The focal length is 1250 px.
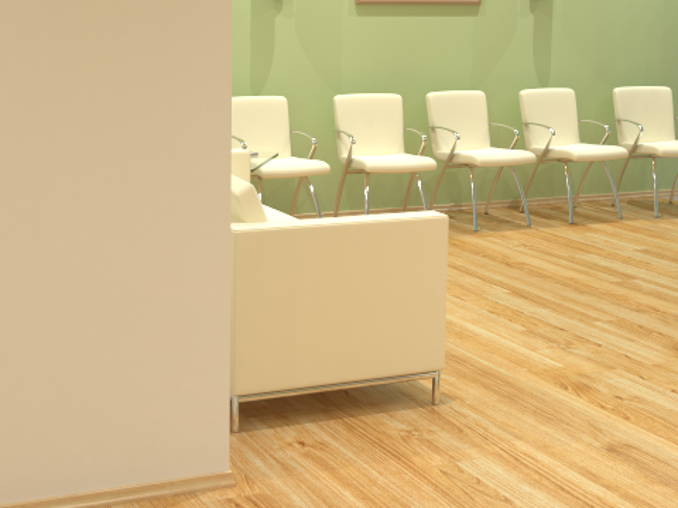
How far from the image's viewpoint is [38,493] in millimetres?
3791

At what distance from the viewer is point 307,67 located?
8387 mm

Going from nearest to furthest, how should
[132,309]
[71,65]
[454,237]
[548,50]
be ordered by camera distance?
[71,65] < [132,309] < [454,237] < [548,50]

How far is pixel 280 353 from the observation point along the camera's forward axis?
14.9 feet

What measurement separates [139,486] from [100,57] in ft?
4.38

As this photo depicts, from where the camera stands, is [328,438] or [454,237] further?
[454,237]

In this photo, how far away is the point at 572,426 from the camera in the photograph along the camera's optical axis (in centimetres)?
471

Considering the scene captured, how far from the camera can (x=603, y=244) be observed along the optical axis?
26.3 feet

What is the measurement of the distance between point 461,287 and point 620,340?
3.81 ft

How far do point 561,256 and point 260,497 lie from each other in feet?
13.3

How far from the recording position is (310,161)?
25.7 ft

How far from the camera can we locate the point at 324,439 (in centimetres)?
450

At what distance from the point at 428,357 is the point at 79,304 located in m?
1.58

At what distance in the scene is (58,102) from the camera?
11.7 feet

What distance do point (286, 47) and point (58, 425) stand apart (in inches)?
194

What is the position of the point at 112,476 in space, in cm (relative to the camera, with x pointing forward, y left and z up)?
(389, 70, -68)

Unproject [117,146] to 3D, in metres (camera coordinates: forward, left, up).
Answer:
(3.68, 0.66, 0.32)

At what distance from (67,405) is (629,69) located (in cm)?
680

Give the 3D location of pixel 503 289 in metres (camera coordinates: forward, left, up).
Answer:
(6.77, -0.87, -0.19)

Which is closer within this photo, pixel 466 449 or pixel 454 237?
pixel 466 449

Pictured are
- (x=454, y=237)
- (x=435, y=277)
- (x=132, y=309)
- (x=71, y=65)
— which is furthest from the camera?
(x=454, y=237)

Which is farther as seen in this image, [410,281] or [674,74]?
[674,74]

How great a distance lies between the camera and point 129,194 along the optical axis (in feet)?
12.2
